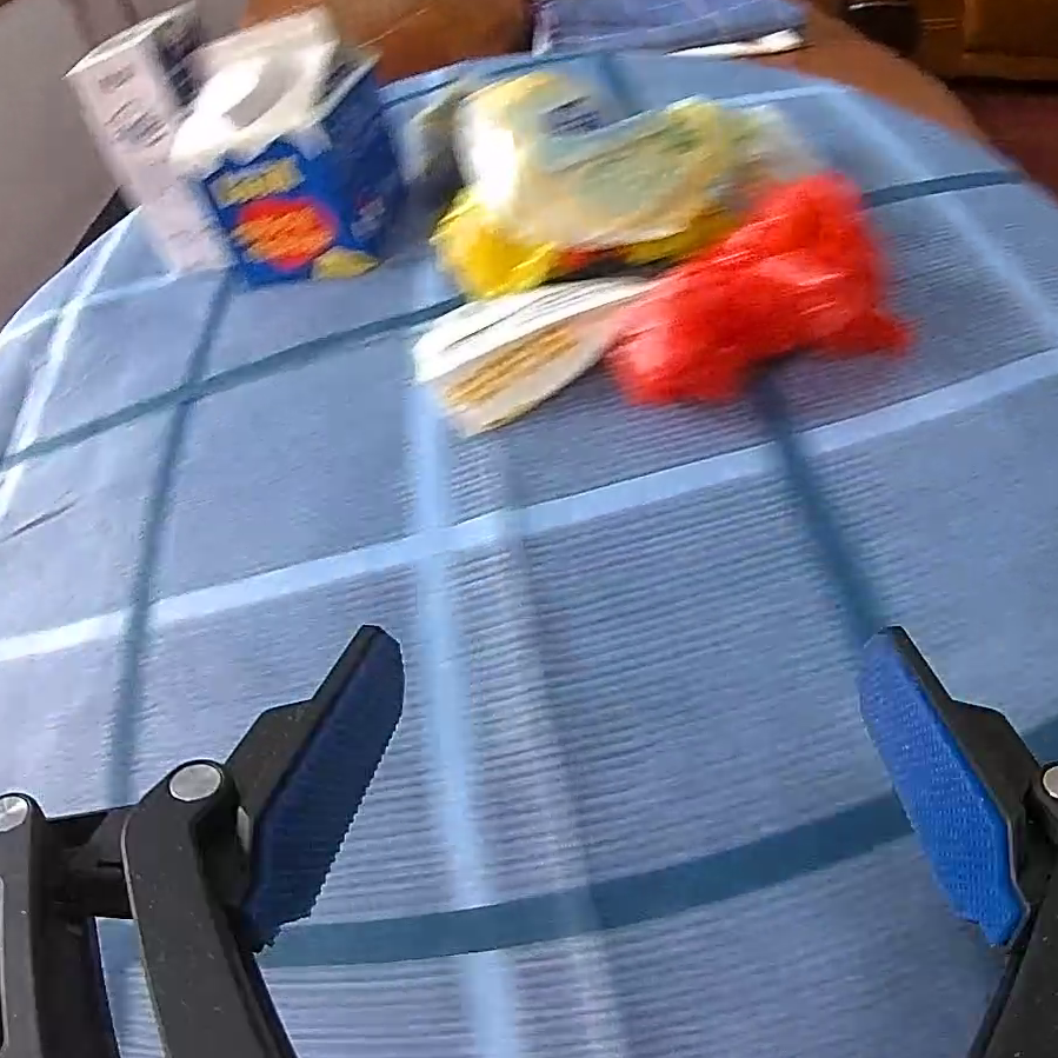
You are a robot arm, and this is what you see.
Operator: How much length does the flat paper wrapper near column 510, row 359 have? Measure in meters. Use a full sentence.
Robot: From one end to the other, the flat paper wrapper near column 510, row 359 is roughly 0.07 m.
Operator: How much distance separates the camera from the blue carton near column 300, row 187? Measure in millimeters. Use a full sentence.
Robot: Relative to the camera, the blue carton near column 300, row 187 sits at a depth of 259 mm.
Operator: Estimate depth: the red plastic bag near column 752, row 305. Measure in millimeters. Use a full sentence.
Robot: The distance between the lens and the red plastic bag near column 752, row 305 is 200 mm.
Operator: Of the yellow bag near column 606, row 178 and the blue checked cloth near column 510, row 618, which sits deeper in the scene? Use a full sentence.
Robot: Out of the yellow bag near column 606, row 178 and the blue checked cloth near column 510, row 618, the one further from the camera is the yellow bag.
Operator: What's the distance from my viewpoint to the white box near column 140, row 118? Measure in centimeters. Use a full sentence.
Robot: From the lens, the white box near column 140, row 118 is about 24 cm away.
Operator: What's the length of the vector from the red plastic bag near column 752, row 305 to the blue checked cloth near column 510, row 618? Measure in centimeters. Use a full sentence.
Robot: A straight line from the red plastic bag near column 752, row 305 to the blue checked cloth near column 510, row 618 would be 11 cm long.
